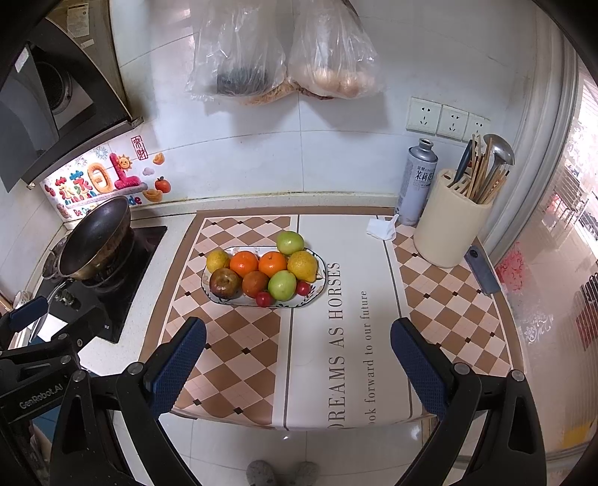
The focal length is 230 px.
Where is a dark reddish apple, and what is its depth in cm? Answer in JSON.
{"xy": [225, 282], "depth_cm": 43.8}
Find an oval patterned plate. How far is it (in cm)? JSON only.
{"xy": [318, 290], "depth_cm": 46.0}
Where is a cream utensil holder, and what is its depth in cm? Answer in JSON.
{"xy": [449, 217], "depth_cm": 40.8}
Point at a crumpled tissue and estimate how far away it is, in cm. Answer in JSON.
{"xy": [383, 228], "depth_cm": 58.2}
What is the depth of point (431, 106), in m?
0.401
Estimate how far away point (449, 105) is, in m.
0.389
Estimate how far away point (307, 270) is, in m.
0.459
